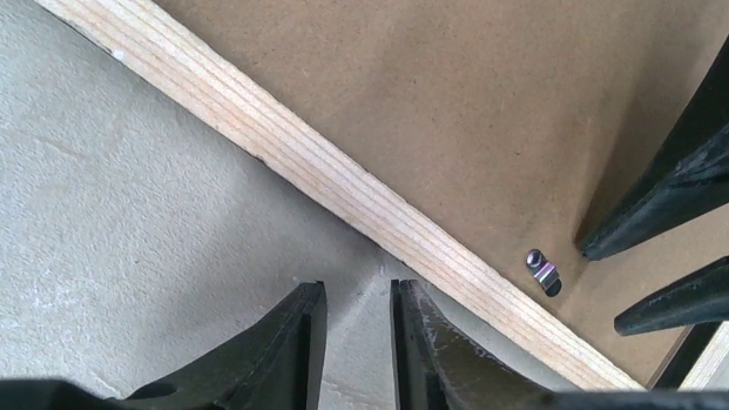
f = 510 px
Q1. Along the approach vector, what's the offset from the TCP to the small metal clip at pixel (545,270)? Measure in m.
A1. About 0.02 m, forward only.

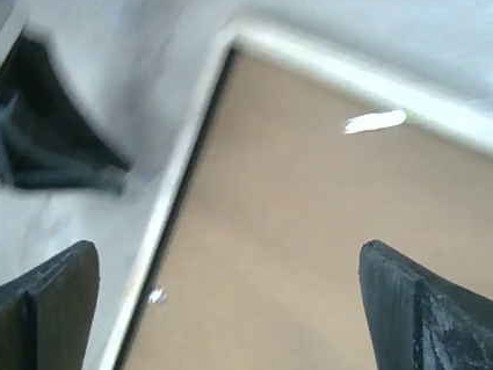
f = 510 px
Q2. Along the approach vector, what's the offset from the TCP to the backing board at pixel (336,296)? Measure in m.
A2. About 0.04 m, forward only.

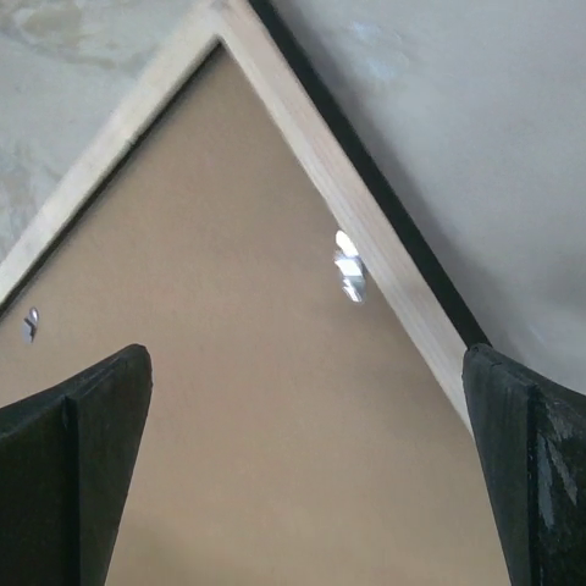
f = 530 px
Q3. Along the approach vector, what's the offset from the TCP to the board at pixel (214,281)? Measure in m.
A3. About 0.07 m, forward only.

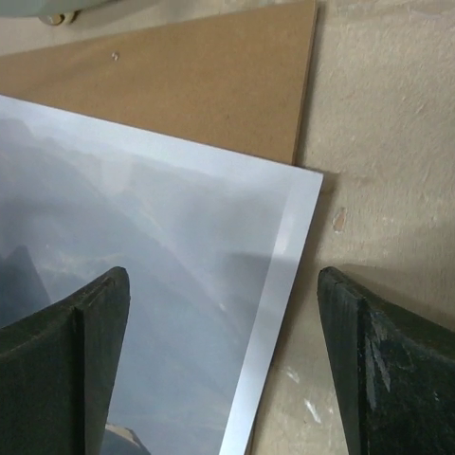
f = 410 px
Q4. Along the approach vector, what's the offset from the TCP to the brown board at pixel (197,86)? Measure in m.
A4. About 0.09 m, forward only.

